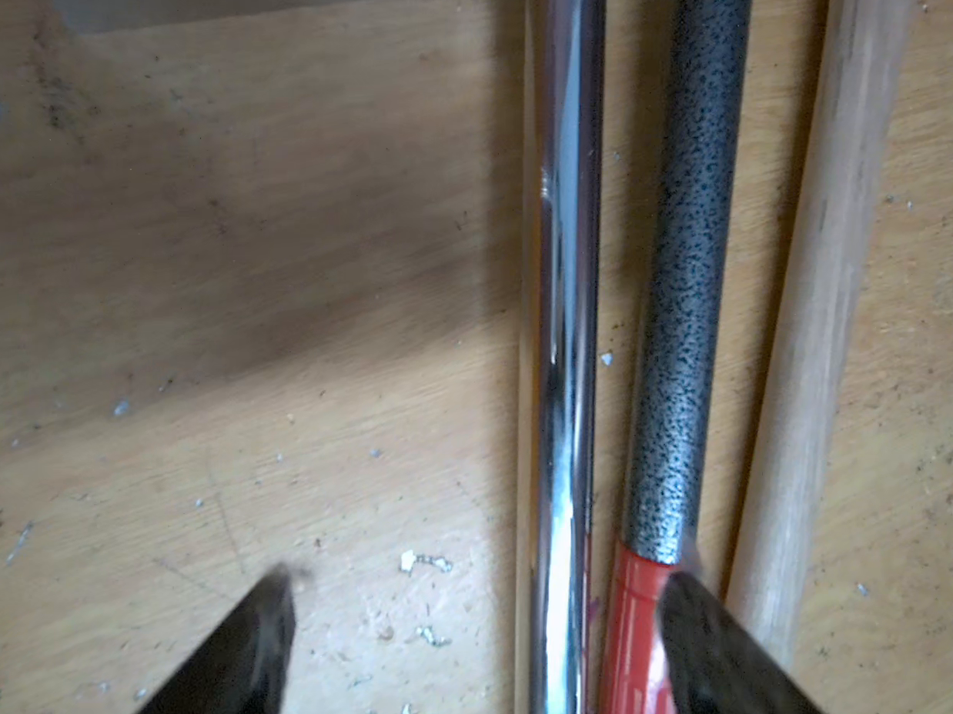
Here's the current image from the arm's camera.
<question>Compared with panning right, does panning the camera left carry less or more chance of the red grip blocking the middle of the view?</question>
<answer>Less</answer>
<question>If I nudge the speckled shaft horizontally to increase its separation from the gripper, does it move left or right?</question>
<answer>Right</answer>
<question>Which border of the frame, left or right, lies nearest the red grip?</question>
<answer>Right</answer>
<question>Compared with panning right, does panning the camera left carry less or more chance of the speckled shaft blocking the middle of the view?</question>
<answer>Less</answer>
